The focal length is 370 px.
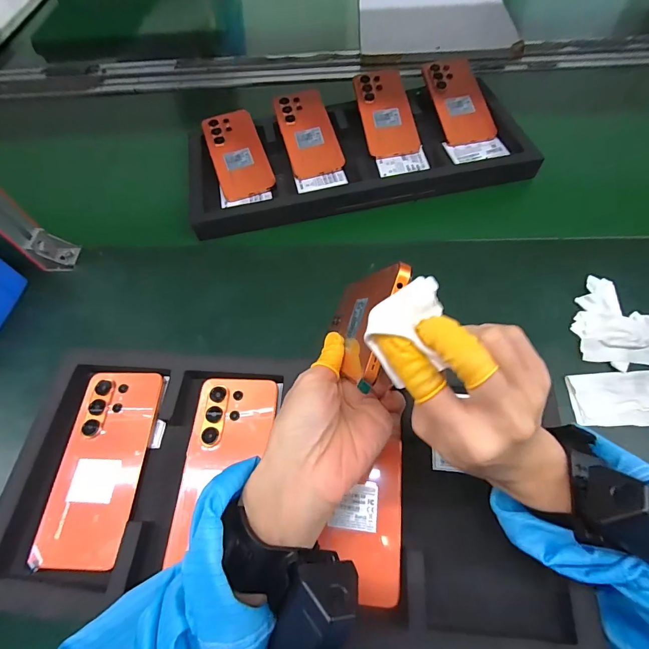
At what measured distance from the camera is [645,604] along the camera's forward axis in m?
0.236

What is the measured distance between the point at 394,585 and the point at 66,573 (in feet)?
0.861

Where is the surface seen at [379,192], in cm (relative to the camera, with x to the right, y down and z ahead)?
(7.9, -18.9, 52.9)

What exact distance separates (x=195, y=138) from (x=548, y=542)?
63.3 centimetres

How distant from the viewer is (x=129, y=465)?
1.122 ft

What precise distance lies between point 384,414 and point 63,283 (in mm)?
437

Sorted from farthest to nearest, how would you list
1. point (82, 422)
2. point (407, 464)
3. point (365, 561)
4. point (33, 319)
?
point (33, 319)
point (82, 422)
point (407, 464)
point (365, 561)

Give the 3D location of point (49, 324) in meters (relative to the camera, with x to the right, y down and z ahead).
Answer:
(-0.319, 0.000, 0.431)

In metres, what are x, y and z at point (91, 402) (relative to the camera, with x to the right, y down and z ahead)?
(-0.231, 0.077, 0.369)

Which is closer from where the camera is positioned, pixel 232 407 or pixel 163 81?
pixel 232 407

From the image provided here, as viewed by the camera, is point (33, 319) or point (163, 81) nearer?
point (33, 319)

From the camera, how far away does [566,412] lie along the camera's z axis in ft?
1.184

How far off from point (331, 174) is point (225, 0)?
1137 mm

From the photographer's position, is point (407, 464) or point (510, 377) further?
point (407, 464)

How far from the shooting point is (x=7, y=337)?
437mm

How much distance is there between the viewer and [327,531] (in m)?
0.304

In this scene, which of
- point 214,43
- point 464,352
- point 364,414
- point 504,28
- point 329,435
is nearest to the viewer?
point 464,352

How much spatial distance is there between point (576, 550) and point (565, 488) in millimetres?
39

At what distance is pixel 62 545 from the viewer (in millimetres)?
311

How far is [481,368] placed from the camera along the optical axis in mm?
179

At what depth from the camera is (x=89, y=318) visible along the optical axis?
1.406 ft

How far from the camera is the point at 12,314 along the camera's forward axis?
1.470ft

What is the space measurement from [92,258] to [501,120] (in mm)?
603
